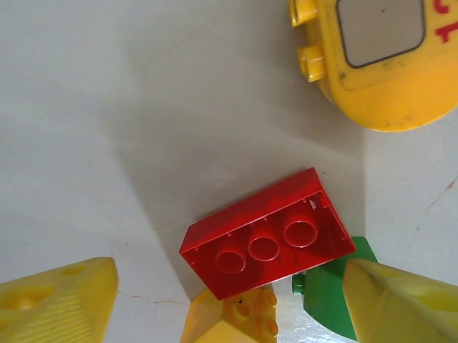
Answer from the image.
Input: Is the green brick near <325, 289> positioned to the left or right of the gripper in this frame?
Output: Right
Input: Is the shiny red brick near <268, 243> positioned to the left or right of the gripper in this frame?
Output: Right
Input: If we only count the gripper's forward direction, how far is the green brick near <325, 289> from the fingertips? [centimeters]
Output: 1.4 centimetres
Input: Gripper aimed at the small yellow brick near <235, 314>, within 2.1 centimetres?
Output: No
